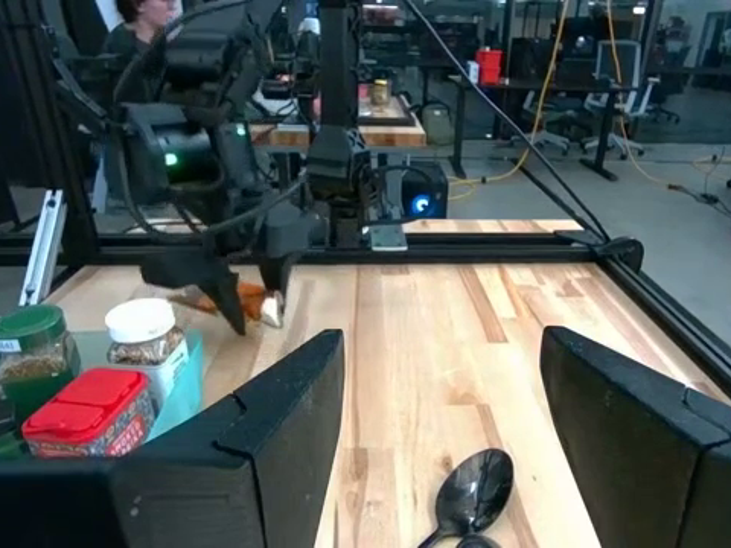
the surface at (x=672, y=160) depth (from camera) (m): 4.46
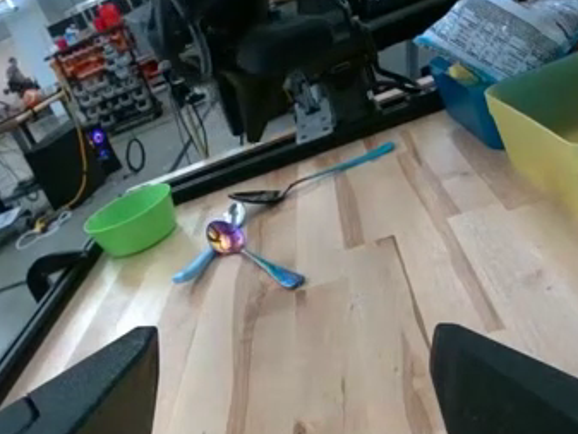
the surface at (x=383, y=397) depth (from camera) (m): 0.32
